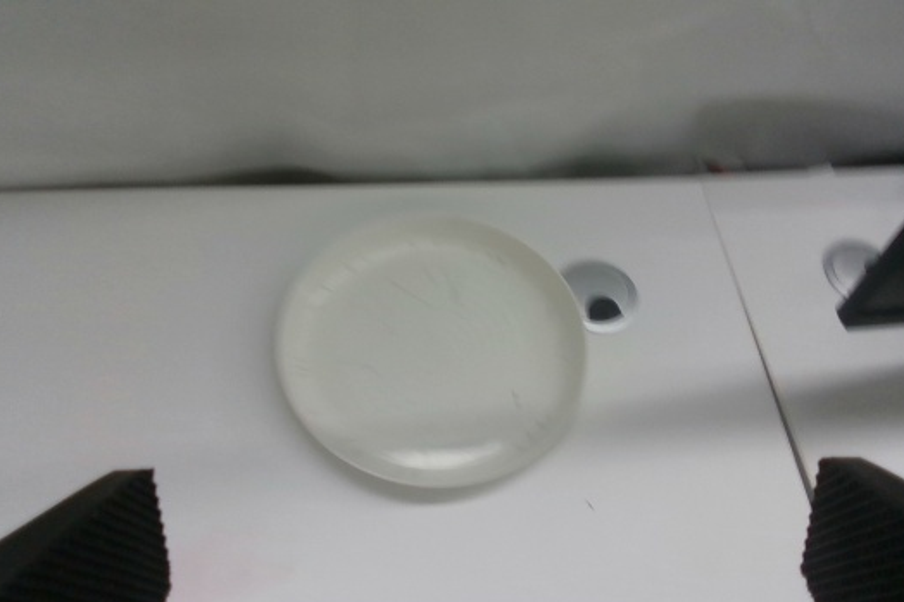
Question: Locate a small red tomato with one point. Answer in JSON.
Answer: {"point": null}

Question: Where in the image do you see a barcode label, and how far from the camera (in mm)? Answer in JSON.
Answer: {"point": null, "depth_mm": null}

